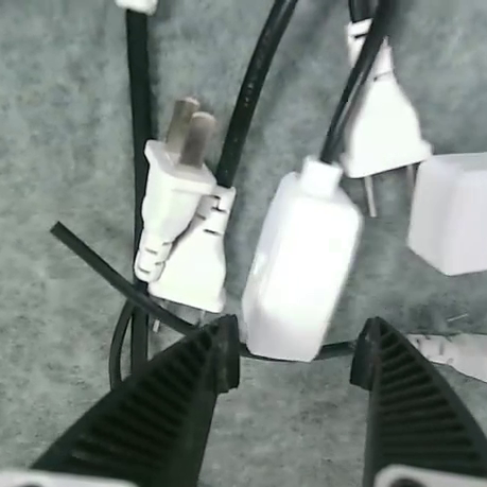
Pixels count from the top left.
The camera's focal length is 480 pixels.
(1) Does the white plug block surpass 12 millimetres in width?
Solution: yes
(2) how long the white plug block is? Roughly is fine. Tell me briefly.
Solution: 58 millimetres, roughly.
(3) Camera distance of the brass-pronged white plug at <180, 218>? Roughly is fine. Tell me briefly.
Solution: Roughly 132 millimetres.
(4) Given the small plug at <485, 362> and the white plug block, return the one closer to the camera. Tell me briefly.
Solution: I'd say the white plug block.
